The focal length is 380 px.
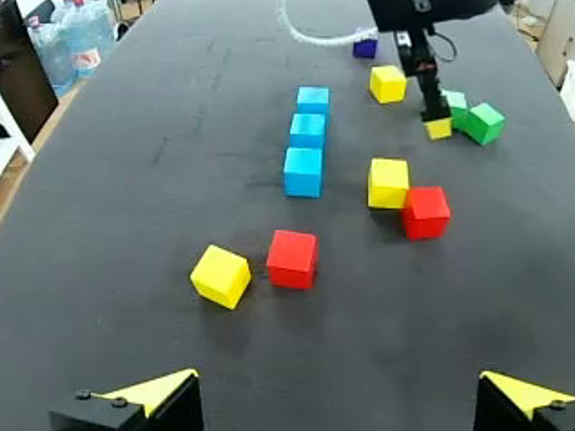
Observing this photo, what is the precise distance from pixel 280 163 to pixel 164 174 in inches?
4.51

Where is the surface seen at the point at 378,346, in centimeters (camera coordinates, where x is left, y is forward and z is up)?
(-6.3, 25.3, -9.3)

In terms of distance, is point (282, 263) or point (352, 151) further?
point (352, 151)

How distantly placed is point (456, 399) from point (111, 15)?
2427 millimetres

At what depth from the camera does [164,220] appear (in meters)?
0.329

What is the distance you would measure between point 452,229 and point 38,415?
382mm

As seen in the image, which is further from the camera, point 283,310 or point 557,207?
point 557,207

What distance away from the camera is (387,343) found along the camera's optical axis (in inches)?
9.98

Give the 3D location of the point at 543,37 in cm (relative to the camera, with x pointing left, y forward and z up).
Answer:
(-148.5, 173.7, 112.0)

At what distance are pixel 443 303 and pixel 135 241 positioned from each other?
0.261 m

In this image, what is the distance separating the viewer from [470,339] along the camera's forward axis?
9.79 inches

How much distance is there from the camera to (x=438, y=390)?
23.0 centimetres

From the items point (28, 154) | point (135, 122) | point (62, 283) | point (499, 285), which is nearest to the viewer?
point (499, 285)

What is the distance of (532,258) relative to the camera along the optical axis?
285 mm

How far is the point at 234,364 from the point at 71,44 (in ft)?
7.088

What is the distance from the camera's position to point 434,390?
23.0cm

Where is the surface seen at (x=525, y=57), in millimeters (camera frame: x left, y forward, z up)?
(-367, 486, 263)

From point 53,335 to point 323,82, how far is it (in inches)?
15.36

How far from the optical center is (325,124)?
0.360m

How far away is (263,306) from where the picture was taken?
0.908 feet

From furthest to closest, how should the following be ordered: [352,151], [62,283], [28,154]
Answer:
[28,154] → [352,151] → [62,283]

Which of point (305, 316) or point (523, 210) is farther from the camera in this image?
point (523, 210)

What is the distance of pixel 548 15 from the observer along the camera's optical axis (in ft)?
5.871
